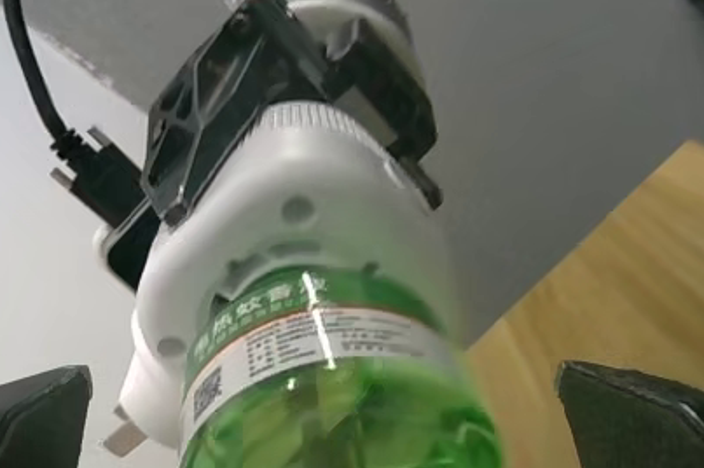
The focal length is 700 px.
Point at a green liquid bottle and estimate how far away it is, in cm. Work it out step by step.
Position in the image: (343, 449)
Endpoints: (184, 433), (495, 433)
Apparent span = 495 - 184 = 311 px
True span: about 4.4 cm
Distance = focal length * true span / apparent span = 700 * 4.4 / 311 = 9.9 cm
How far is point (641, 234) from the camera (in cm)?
49.8
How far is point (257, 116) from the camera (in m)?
0.15
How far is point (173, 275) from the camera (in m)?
0.12
